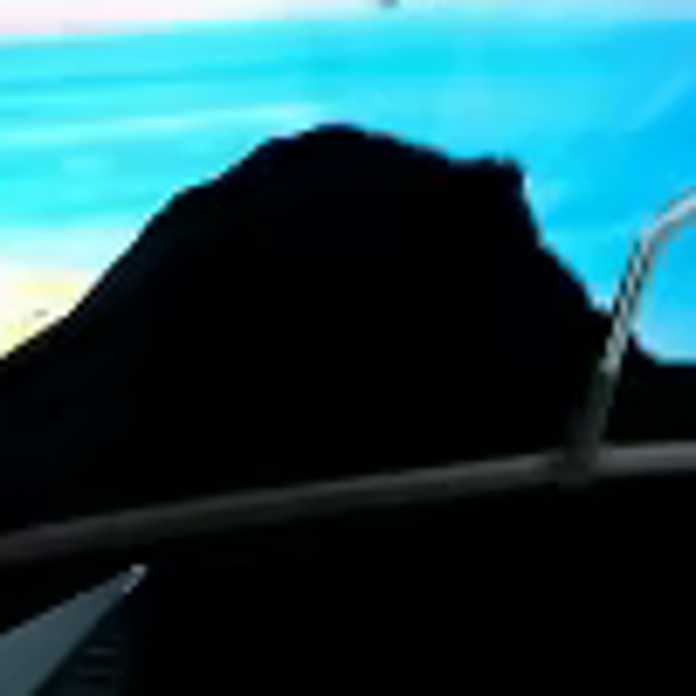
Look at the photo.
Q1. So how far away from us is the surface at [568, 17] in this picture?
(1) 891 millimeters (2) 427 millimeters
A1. 1

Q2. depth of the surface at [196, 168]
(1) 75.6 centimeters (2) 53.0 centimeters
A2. 1

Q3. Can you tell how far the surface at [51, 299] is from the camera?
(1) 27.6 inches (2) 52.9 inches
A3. 1

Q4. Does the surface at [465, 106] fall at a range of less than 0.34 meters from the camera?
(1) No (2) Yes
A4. 1

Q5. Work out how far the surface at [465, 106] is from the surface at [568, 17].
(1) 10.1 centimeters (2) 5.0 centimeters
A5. 1

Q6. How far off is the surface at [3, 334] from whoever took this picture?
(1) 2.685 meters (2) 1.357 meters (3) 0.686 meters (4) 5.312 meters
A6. 3

